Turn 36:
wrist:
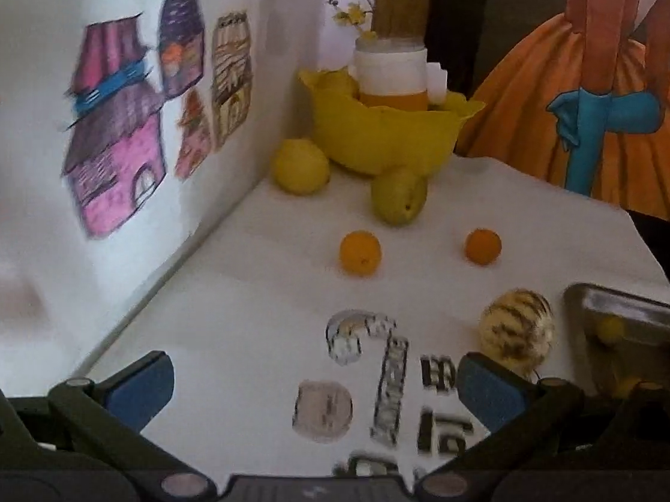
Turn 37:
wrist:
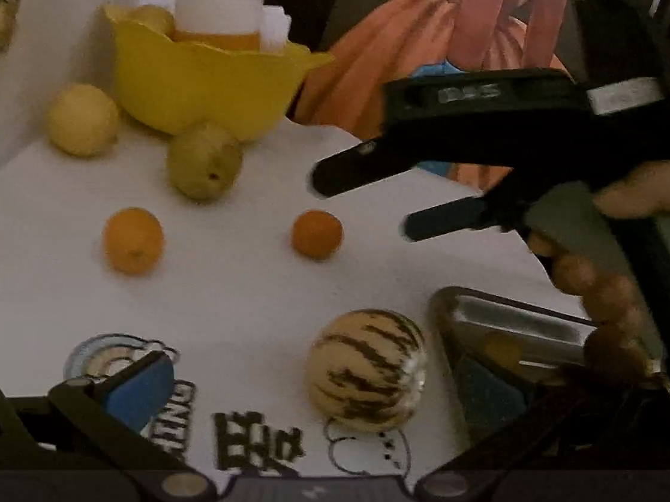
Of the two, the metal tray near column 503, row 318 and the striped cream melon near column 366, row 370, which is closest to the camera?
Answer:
striped cream melon
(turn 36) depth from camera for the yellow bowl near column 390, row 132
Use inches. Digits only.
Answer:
17.5
